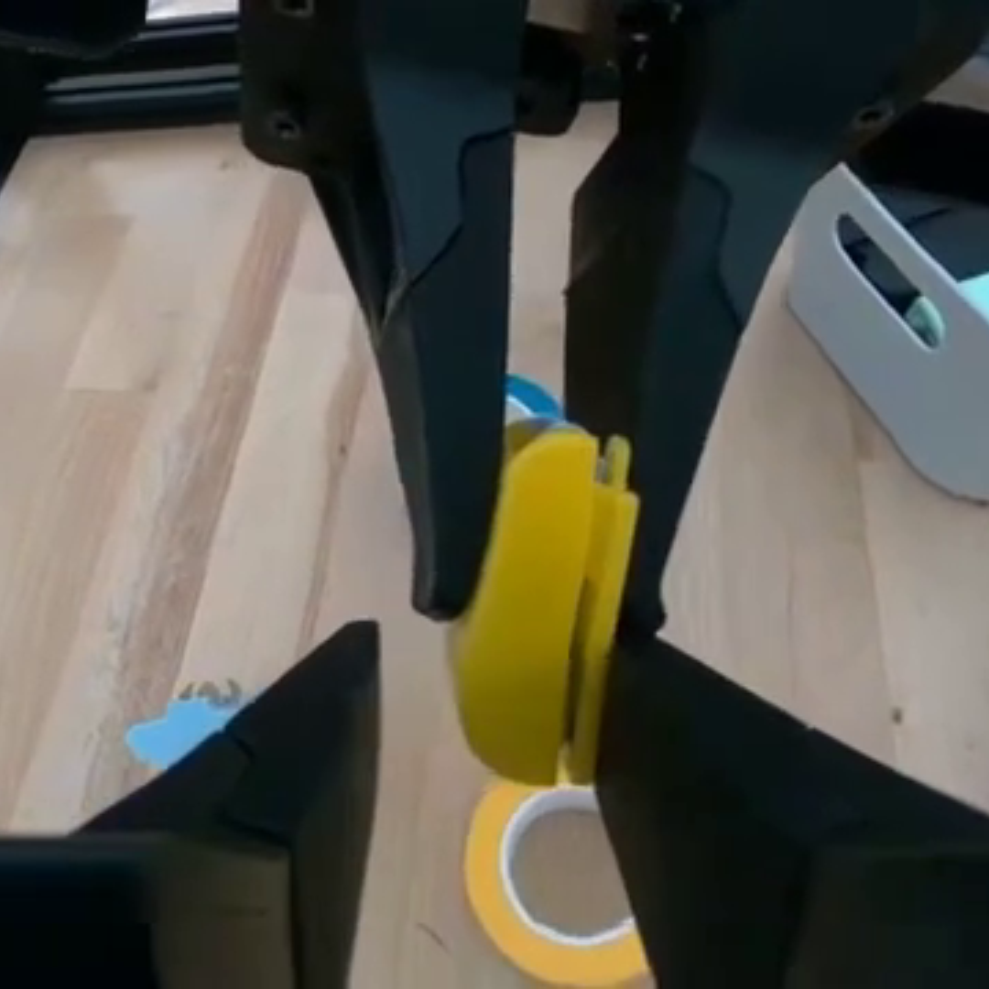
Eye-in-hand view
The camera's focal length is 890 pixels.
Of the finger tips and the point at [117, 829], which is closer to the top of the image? The finger tips.
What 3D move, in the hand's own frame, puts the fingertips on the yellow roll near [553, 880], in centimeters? Right: 3.7 centimetres; down: 14.2 centimetres; forward: 11.0 centimetres.
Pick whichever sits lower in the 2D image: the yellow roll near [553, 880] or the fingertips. The yellow roll near [553, 880].
